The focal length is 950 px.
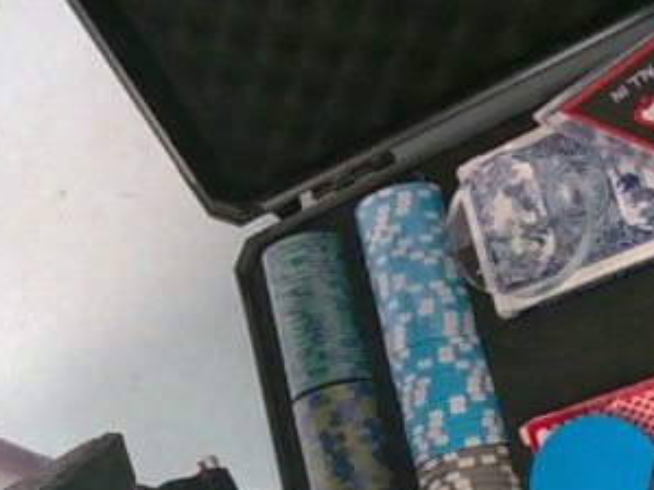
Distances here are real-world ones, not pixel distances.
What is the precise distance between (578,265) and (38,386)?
1.217ft

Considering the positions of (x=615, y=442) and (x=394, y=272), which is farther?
(x=394, y=272)

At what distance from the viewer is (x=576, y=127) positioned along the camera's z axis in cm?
35.1

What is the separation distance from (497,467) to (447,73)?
0.165 metres

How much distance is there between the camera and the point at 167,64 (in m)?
0.434

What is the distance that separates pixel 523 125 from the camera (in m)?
0.375

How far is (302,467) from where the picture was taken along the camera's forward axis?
15.82 inches

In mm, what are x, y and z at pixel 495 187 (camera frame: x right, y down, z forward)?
(66, -22, 366)

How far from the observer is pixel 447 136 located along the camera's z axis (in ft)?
1.305

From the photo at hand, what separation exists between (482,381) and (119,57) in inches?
8.26

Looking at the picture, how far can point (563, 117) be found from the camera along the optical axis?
0.352m

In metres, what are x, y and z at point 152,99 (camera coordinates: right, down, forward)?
(-0.076, -0.063, 0.432)

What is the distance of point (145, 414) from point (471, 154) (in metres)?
0.253

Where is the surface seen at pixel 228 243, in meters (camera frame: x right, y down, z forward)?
(-0.052, 0.001, 0.520)

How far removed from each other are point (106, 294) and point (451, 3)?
0.929ft

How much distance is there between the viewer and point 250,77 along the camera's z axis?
430mm

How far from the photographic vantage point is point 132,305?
0.553 m

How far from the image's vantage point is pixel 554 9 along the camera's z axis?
0.377 m
